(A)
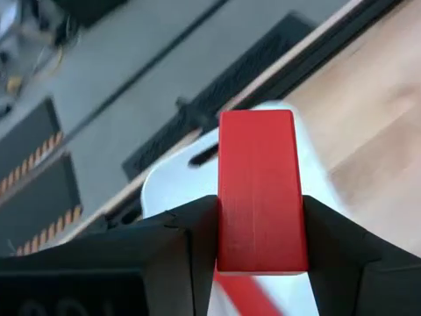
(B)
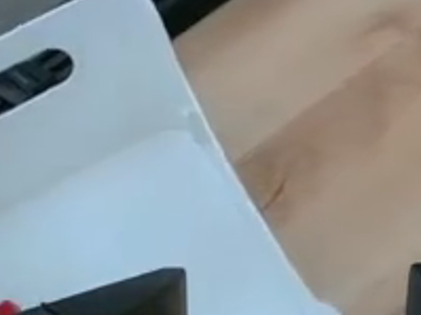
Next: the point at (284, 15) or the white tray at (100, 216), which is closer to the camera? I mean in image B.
the white tray at (100, 216)
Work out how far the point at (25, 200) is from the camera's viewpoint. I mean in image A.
about 1.90 m
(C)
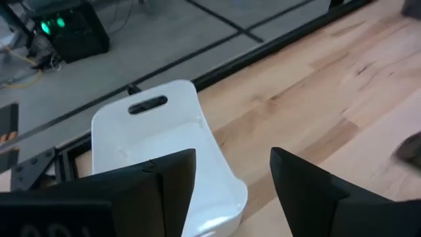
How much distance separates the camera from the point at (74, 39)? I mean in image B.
about 0.29 m
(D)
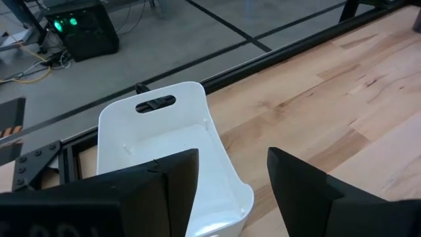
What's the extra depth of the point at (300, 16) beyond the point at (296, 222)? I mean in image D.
about 2.40 m
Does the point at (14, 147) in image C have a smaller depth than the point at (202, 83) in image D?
no
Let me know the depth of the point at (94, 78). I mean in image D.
about 2.04 m
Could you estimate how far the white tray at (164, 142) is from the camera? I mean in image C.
about 0.34 m
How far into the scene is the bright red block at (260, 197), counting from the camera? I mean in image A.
about 0.10 m
